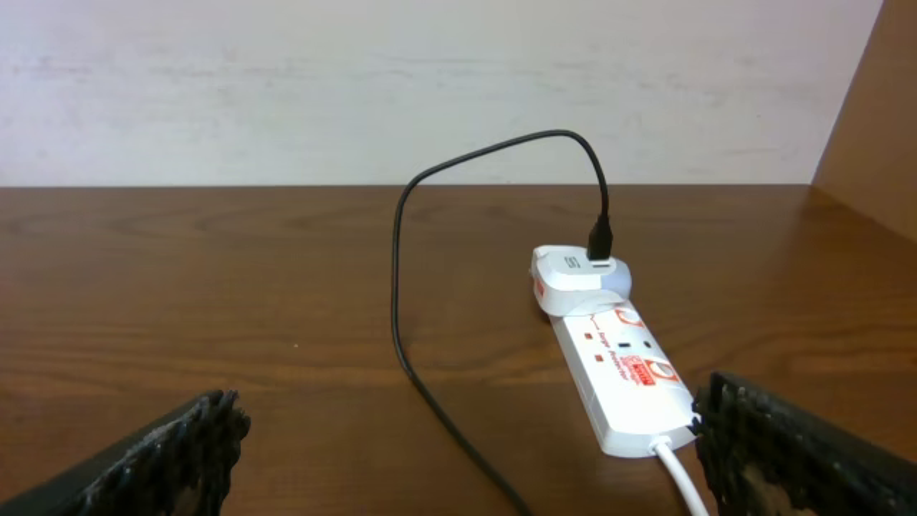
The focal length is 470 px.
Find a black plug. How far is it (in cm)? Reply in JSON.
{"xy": [599, 235], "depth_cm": 34.5}
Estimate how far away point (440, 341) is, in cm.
35.5
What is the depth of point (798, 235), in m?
0.519
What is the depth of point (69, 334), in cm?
35.2
